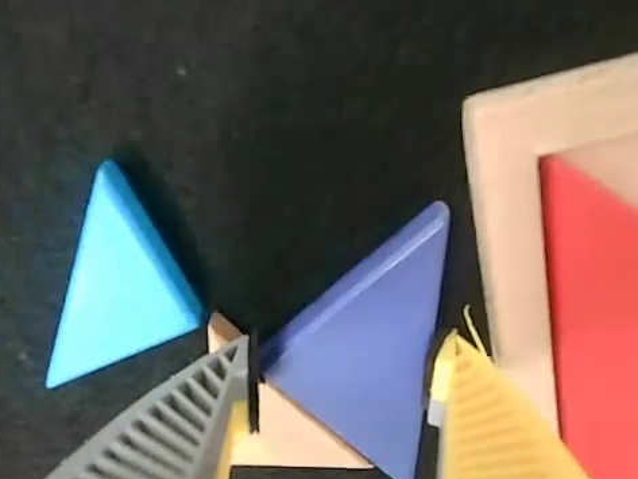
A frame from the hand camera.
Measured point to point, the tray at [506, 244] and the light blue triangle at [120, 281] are 70 mm apart.
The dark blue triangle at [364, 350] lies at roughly 118 mm from the camera.
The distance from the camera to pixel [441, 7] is 98 mm.
